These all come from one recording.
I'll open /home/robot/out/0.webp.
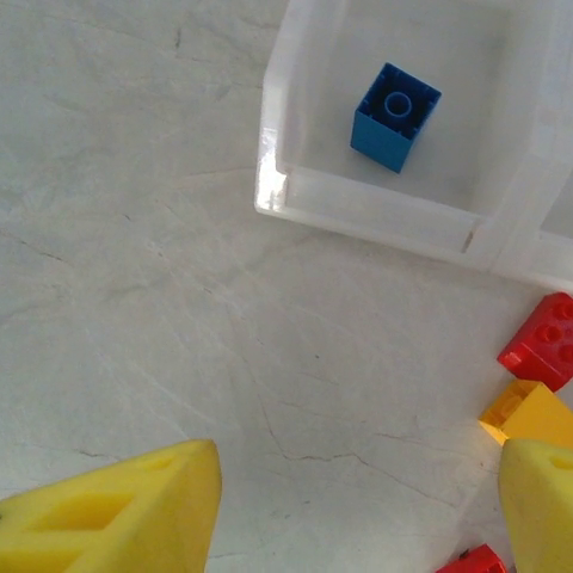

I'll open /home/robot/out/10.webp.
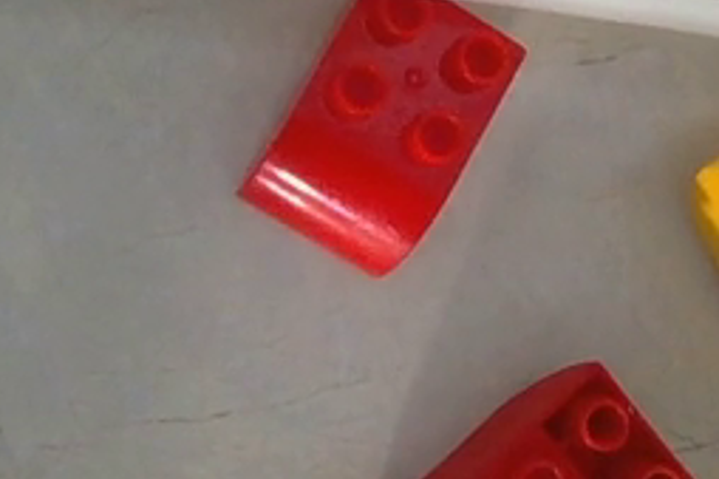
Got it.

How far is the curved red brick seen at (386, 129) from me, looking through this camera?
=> about 19.5 centimetres
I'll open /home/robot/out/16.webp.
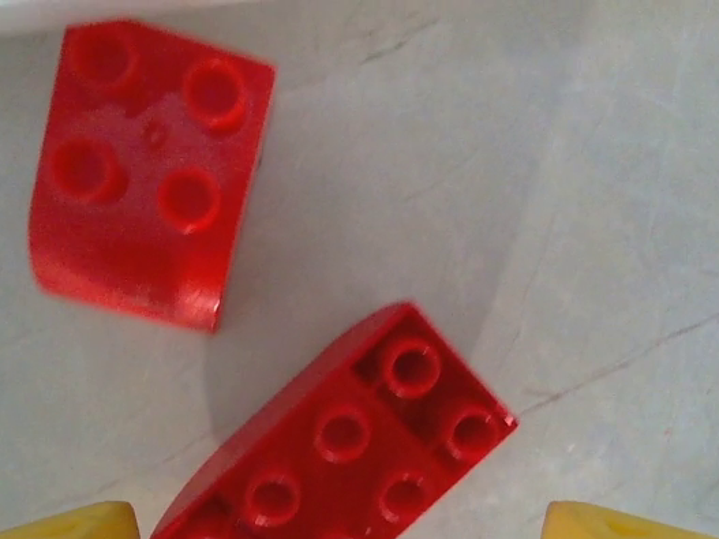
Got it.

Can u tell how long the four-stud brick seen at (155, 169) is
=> about 4.6 centimetres
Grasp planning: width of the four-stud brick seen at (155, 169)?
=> about 3.1 centimetres
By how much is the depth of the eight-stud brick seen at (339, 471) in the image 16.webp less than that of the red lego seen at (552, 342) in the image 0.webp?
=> 14.5 centimetres
